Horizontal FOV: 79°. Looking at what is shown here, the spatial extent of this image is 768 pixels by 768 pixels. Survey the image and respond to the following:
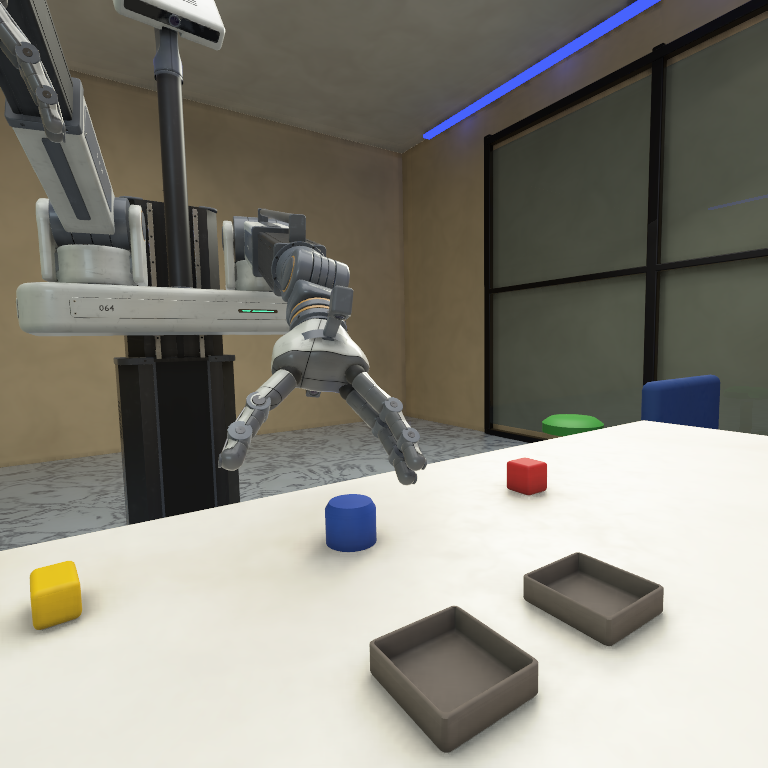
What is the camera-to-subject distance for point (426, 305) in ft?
18.205

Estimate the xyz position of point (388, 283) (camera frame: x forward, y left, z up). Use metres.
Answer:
(5.767, -0.056, 1.253)

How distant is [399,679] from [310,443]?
4313mm

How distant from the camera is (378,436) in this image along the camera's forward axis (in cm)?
42.8

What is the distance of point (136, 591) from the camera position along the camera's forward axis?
0.385 metres

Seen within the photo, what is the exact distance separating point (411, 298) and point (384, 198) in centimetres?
125.3

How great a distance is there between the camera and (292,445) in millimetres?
4414

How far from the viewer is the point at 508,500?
1.922ft

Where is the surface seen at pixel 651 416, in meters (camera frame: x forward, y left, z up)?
(1.489, -0.861, -0.105)

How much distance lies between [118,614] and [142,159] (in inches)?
192.60

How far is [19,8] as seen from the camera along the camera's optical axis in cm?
51.0

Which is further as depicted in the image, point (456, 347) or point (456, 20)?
point (456, 347)

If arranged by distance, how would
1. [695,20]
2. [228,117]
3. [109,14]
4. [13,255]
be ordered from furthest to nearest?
[228,117], [13,255], [109,14], [695,20]

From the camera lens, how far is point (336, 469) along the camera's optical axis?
3534mm

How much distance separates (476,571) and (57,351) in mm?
4597

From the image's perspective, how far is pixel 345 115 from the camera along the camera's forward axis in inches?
187.74

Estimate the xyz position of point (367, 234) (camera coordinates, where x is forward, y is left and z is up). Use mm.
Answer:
(5560, 198, 1797)

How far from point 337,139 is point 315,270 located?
5471mm

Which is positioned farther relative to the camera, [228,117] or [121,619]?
[228,117]

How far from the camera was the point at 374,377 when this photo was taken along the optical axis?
5740mm

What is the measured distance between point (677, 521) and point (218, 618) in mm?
475

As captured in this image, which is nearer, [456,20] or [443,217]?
[456,20]

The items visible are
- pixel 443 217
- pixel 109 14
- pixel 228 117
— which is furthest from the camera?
pixel 443 217
